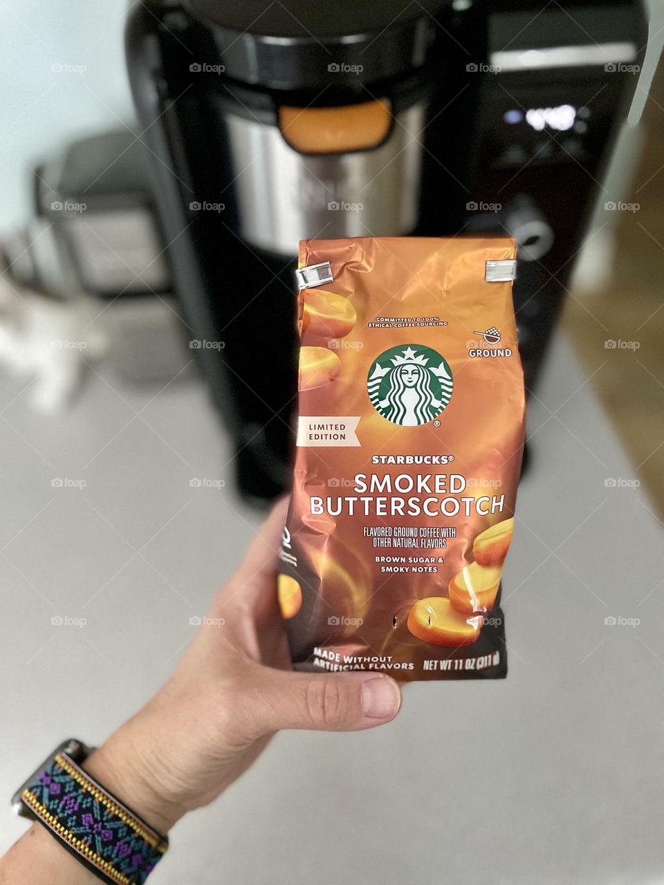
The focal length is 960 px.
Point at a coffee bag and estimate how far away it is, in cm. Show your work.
Pixel: (403, 457)
Edge pixels: (395, 676), (413, 240)
Span in the image = √((413 - 395)² + (676 - 240)²) = 436 px
Real span ≈ 19.0 cm
Depth = focal length × real span / span in the image = 960 × 19.0 / 436 = 41.8 cm
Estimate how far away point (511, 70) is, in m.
0.450
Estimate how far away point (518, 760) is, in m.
0.480
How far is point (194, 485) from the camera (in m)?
0.537
